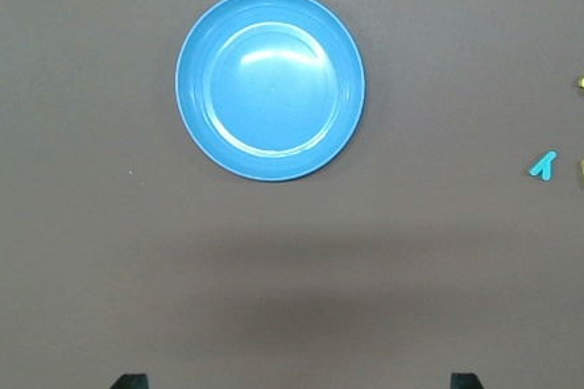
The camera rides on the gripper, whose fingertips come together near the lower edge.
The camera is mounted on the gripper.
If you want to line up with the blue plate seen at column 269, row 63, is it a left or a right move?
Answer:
left
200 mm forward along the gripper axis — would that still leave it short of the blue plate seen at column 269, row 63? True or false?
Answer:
true
